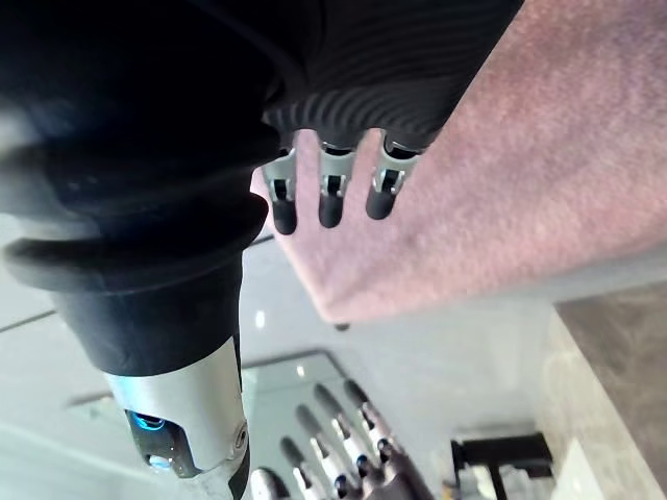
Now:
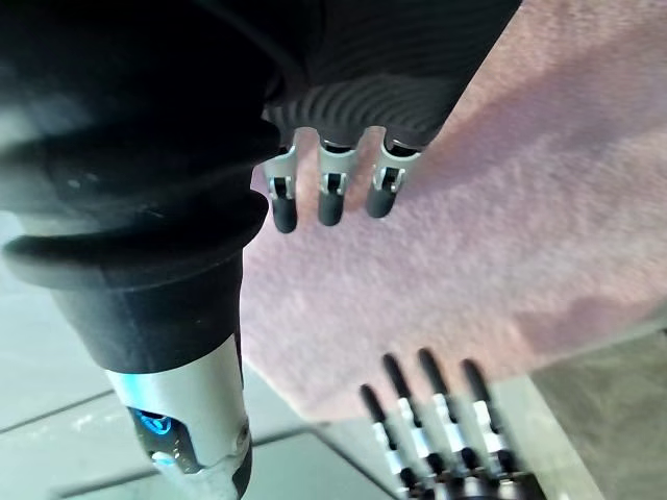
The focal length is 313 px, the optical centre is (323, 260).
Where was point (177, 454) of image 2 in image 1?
on the gripper
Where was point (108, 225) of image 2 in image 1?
on the gripper
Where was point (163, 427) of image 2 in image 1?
on the gripper
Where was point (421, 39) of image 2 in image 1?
on the gripper
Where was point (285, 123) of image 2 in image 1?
on the gripper
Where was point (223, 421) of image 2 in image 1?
on the gripper
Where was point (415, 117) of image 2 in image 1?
on the gripper
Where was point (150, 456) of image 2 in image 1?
on the gripper
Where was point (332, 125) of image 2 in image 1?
on the gripper
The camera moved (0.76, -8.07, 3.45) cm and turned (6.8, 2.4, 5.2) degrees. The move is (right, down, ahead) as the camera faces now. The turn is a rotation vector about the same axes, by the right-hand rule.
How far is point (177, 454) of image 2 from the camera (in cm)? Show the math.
Match in image 1: it moves with the camera, so can't triangulate
Estimated depth ≈ 7.4 cm
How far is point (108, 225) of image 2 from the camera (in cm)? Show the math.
Match in image 1: it moves with the camera, so can't triangulate
Estimated depth ≈ 4.4 cm
